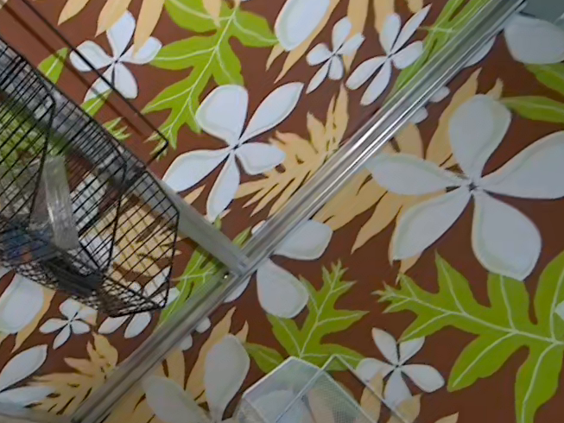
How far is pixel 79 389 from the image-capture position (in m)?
0.95

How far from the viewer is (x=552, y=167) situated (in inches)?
36.99

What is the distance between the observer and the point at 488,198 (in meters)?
0.95

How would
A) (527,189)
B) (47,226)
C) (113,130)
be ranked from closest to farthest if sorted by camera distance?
1. (47,226)
2. (113,130)
3. (527,189)

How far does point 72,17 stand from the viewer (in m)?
0.51

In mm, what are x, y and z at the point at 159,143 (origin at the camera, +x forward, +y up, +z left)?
(703, 78, 151)

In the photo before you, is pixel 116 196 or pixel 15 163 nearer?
pixel 15 163

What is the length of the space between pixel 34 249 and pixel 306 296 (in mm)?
588

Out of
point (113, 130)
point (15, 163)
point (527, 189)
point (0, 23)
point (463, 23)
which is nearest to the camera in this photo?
point (0, 23)

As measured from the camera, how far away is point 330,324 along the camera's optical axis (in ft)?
3.11

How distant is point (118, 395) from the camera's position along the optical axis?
0.99 meters

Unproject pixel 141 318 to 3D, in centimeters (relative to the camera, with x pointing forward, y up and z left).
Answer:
(93.4, -16.6, 23.1)

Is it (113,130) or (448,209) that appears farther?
(448,209)

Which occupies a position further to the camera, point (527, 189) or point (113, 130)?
point (527, 189)

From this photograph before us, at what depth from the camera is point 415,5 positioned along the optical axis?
2.908 ft

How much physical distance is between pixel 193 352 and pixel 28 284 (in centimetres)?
36.6

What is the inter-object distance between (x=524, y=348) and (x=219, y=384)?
41.4cm

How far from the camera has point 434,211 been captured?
96.2 centimetres

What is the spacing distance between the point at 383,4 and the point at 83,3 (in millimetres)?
448

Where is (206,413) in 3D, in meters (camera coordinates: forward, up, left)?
(0.953, -0.305, 0.127)

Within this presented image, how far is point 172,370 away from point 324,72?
51.8 centimetres

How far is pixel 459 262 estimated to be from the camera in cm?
92.8

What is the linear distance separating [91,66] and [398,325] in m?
0.57
